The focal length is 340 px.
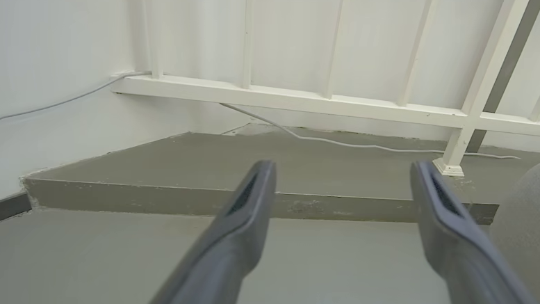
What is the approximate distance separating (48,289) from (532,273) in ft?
2.716

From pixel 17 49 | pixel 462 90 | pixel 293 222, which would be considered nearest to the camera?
pixel 17 49

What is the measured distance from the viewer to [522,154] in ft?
3.405

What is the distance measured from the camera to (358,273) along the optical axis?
26.95 inches

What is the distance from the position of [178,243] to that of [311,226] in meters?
0.286

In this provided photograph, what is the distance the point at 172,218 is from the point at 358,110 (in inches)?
19.38

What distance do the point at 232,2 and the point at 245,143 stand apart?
365 mm

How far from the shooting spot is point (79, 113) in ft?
2.500

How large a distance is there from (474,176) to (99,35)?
38.55 inches

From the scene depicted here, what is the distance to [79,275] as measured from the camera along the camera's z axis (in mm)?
658

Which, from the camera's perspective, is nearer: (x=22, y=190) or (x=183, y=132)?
(x=22, y=190)

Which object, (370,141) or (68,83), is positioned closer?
(68,83)

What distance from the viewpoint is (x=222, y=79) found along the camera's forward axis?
3.228ft

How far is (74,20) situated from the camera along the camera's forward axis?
67.3cm

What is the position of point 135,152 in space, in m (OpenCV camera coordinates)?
(-0.316, 0.001, 0.872)

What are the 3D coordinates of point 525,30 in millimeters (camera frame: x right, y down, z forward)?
(739, -359, 864)

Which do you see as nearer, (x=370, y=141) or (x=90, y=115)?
(x=90, y=115)

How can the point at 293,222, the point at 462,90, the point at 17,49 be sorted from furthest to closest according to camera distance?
the point at 462,90
the point at 293,222
the point at 17,49

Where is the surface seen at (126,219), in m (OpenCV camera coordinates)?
(-0.303, 0.145, 0.784)

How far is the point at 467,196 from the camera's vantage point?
80.3cm

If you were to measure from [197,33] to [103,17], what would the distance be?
21.3 centimetres

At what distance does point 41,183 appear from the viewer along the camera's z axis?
76.1 cm

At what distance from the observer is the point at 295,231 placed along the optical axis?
77.6cm
